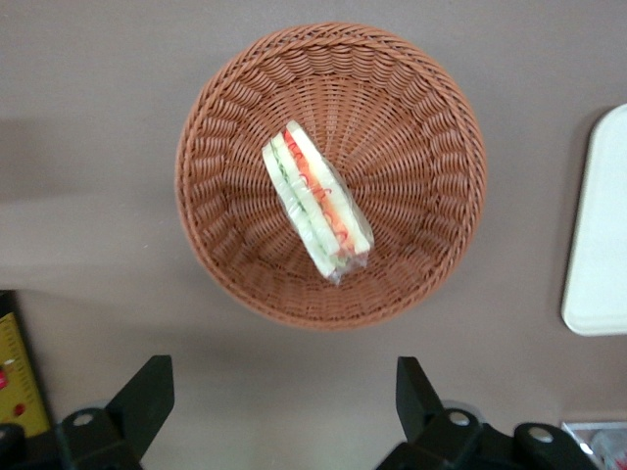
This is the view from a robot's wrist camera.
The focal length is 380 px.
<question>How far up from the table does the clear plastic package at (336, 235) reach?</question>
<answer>12.9 centimeters</answer>
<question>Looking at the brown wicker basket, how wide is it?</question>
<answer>28.5 centimeters</answer>
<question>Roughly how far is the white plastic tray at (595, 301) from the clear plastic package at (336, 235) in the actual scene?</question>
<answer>35.8 centimeters</answer>
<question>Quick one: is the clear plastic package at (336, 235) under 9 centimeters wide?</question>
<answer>yes</answer>
